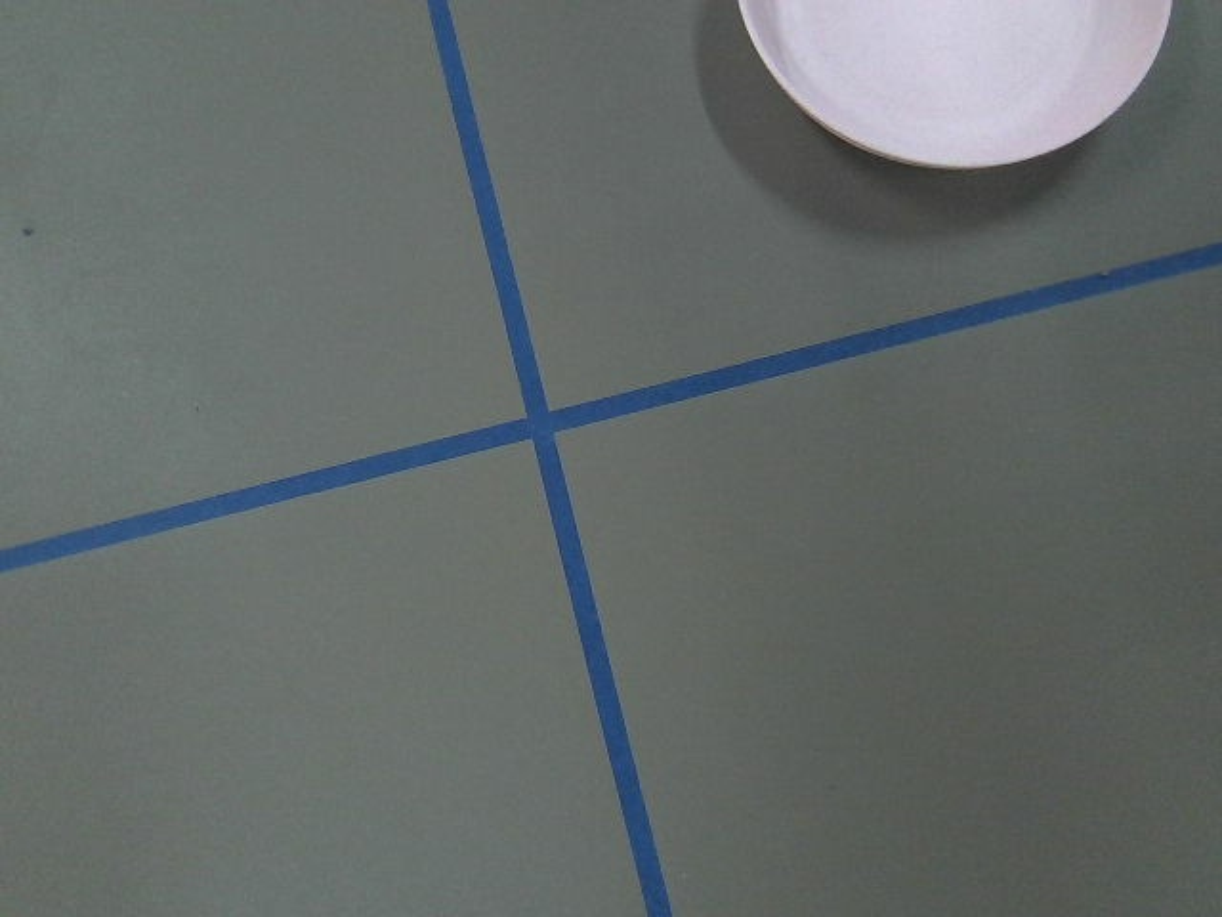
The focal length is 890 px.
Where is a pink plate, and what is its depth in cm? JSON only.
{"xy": [948, 85], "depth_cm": 41.4}
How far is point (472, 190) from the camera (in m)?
0.416
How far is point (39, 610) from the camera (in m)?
0.396
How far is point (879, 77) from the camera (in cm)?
41.5
